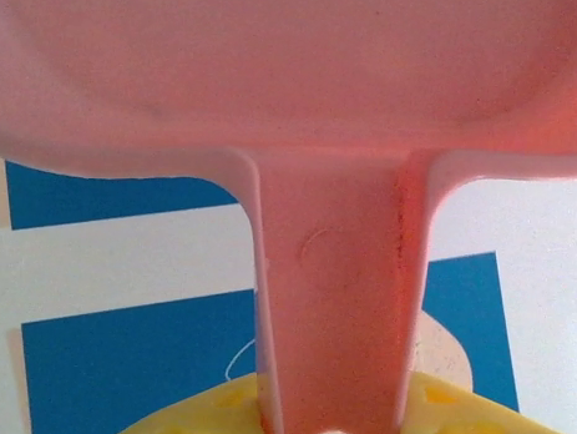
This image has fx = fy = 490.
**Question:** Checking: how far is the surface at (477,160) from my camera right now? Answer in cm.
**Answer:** 6.5 centimetres.

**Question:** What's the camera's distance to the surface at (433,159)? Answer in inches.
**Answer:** 2.6 inches.

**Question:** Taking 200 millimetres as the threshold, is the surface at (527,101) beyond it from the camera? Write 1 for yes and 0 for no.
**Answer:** 0

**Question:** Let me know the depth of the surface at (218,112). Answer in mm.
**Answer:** 96 millimetres.

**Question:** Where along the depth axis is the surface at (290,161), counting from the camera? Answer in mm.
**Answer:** 69 millimetres.

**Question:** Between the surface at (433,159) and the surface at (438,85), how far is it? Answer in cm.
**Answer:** 3.8 centimetres.

